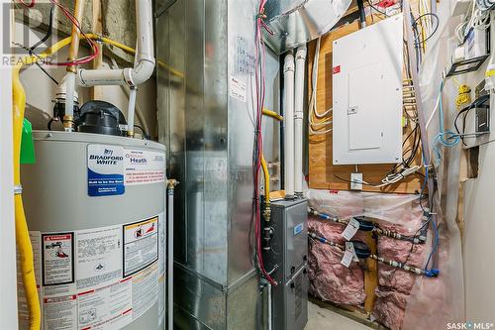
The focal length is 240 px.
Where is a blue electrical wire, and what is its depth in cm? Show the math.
Position in the image: (434, 227)
Opposite edges: (425, 166), (434, 275)
Apparent span = √((434 − 425)² + (275 − 166)²) = 109 px
Real span ≈ 59.0 cm
Depth = focal length × real span / apparent span = 240 × 59.0 / 109 = 129.9 cm
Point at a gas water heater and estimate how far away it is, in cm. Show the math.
Position in the image: (96, 230)
Opposite edges: (90, 135), (104, 327)
Apparent span = √((104 − 90)² + (327 − 135)²) = 193 px
Real span ≈ 59.2 cm
Depth = focal length × real span / apparent span = 240 × 59.2 / 193 = 73.6 cm
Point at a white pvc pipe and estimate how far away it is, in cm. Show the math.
Position in the image: (298, 121)
Opposite edges: (298, 194), (300, 48)
Apparent span = √((300 − 298)² + (194 − 48)²) = 146 px
Real span ≈ 94.3 cm
Depth = focal length × real span / apparent span = 240 × 94.3 / 146 = 155.0 cm
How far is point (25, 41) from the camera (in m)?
0.950
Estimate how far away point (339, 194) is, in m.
1.592
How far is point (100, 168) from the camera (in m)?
0.730
